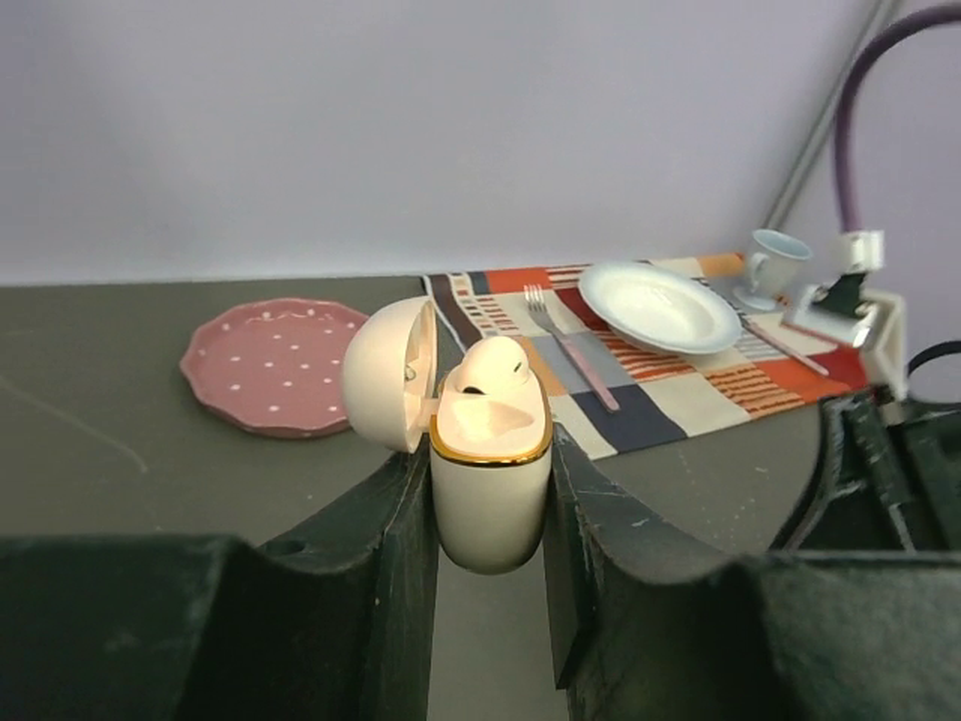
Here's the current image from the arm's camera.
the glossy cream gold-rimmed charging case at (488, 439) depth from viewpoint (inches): 4
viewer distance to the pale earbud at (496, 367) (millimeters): 125
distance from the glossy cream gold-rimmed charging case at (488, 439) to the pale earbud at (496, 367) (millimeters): 23
